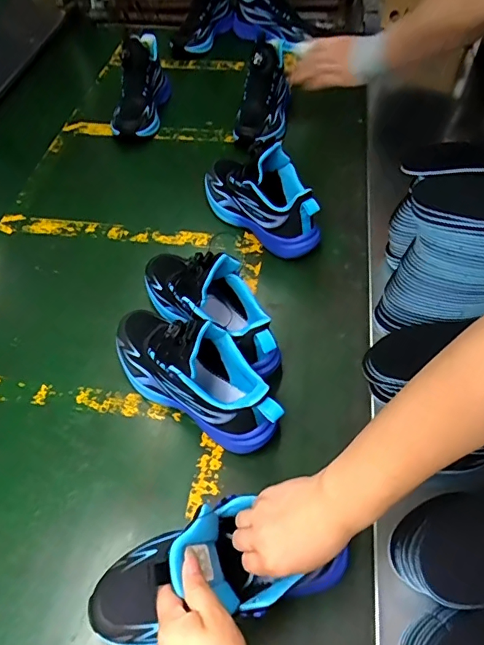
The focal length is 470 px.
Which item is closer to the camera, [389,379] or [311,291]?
[389,379]

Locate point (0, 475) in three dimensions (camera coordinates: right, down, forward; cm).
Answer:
(-27.6, 17.5, 53.1)

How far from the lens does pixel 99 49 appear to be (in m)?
1.32

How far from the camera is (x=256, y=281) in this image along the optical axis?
0.68 m

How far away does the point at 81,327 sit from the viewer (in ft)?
2.11

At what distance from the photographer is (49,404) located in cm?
57.9

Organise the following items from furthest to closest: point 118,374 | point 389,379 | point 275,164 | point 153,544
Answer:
point 275,164
point 118,374
point 389,379
point 153,544

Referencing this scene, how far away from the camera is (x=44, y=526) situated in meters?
0.50

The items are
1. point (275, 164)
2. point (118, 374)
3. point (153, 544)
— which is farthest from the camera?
point (275, 164)

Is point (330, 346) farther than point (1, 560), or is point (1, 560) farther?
point (330, 346)

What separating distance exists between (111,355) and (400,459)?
0.41 meters

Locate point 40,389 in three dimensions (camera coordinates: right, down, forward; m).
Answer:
(-0.256, 0.085, 0.592)

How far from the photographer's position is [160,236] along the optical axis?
74.5cm

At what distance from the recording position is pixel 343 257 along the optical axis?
71.3 centimetres

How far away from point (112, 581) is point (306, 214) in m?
0.48

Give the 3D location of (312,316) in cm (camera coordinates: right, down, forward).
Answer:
(10.1, -0.9, 66.4)

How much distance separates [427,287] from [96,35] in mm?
1229

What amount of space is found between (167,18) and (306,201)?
2.911ft

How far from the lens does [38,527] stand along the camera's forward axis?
0.50 meters

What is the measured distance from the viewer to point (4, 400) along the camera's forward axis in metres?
0.58

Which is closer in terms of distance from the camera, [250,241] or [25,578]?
[25,578]

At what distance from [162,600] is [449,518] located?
0.886 feet

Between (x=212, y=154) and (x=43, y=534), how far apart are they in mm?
677
